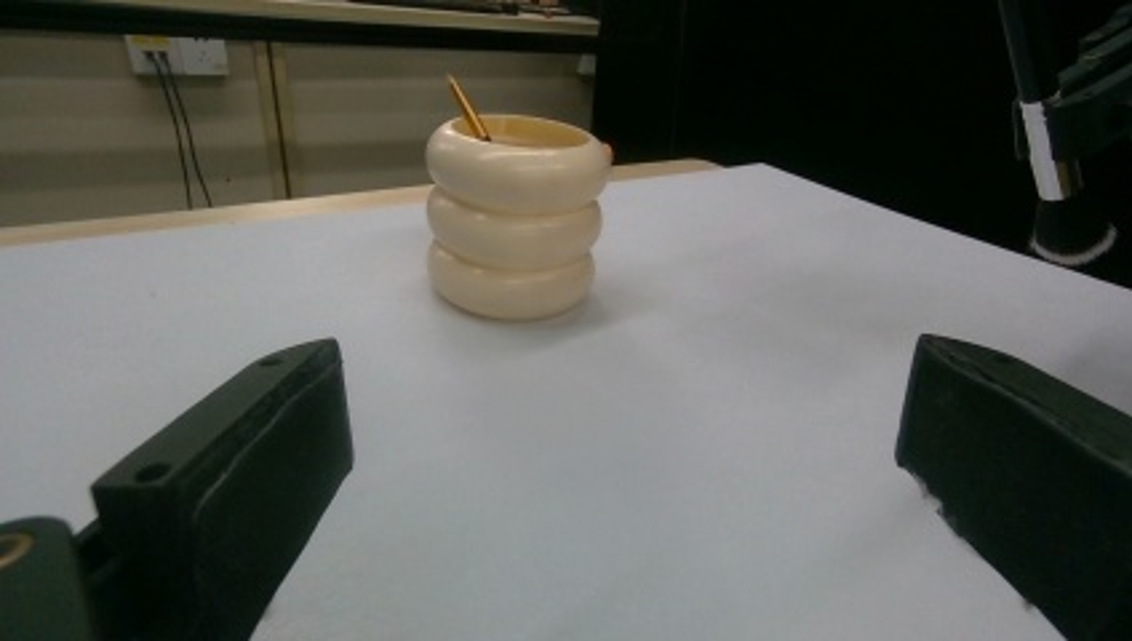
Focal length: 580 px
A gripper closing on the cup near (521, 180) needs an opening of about 9.5 centimeters.
